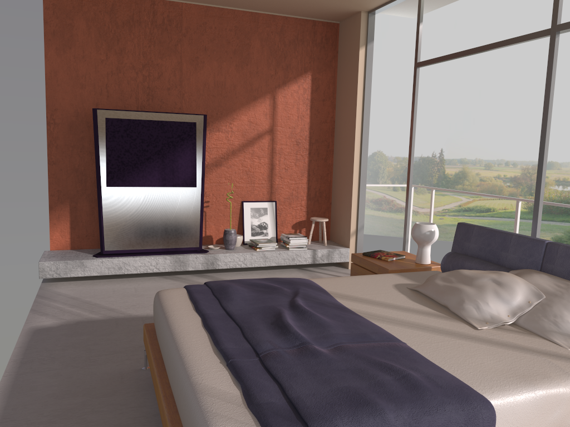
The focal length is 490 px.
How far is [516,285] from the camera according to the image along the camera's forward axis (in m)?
2.79

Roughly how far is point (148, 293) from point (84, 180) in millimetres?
1602

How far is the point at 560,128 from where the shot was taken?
66.3 ft

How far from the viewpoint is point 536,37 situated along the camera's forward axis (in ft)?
12.2

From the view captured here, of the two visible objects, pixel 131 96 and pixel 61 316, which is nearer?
pixel 61 316

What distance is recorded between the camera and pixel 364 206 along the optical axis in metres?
6.22

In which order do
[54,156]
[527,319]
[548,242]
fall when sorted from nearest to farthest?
1. [527,319]
2. [548,242]
3. [54,156]

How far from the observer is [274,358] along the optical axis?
208 centimetres

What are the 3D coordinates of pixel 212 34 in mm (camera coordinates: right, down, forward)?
(-866, -2134, 5886)

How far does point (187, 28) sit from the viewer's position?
5.78m

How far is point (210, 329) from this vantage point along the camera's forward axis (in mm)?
2439

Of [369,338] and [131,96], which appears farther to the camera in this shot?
[131,96]

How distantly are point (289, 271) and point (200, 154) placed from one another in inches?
70.3

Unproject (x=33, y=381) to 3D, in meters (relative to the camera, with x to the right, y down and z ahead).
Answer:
(-1.56, 1.05, 3.07)

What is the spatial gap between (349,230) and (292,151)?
4.14ft

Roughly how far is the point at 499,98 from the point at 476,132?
161cm

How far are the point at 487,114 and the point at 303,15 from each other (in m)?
17.2

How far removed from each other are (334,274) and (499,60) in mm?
18335

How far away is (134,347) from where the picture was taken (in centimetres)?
363

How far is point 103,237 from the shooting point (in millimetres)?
5306

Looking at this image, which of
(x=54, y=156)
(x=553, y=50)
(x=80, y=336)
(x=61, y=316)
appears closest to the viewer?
(x=553, y=50)

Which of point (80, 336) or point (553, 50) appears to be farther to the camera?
point (80, 336)

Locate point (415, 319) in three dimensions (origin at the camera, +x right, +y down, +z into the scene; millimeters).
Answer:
(724, 588, 2738)
